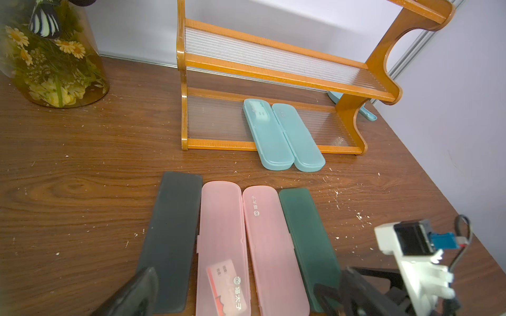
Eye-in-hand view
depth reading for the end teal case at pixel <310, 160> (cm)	39.7
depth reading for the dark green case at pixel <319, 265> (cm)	29.3
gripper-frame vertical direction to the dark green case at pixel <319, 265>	down
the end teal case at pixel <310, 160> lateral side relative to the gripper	right
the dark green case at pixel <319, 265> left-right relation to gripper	right
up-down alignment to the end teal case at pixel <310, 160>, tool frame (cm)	down: 7.4
